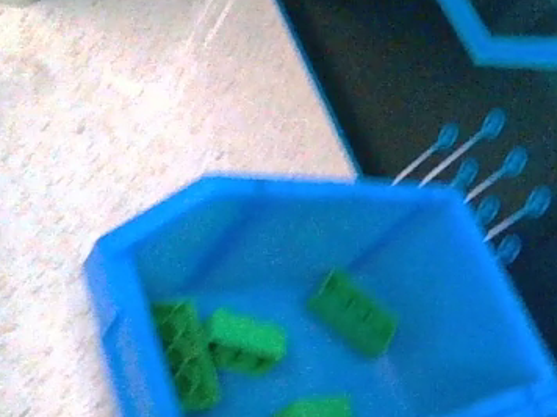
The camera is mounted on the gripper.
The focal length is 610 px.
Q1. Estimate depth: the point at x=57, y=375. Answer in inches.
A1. about 12.6 in

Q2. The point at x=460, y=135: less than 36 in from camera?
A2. yes

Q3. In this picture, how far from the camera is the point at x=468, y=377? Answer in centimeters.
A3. about 38.6 cm

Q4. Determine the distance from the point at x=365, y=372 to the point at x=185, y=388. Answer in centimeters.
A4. about 15.0 cm

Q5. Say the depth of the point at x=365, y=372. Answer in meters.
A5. about 0.426 m

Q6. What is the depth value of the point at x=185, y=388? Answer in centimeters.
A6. about 32.9 cm

